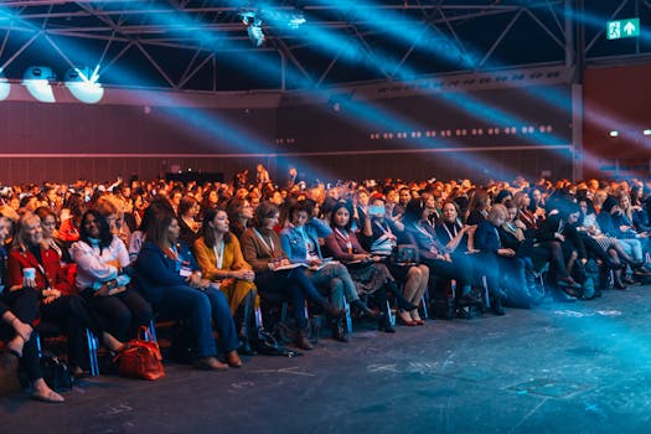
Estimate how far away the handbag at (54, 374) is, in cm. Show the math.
Opposite edges: (48, 352), (63, 392)
True size ≈ 27.1 cm
Apparent size = √((63 - 48)² + (392 - 352)²) = 43 px
Focal length ≈ 860 px
Depth = focal length × true size / apparent size = 860 × 27.1 / 43 = 542.0 cm
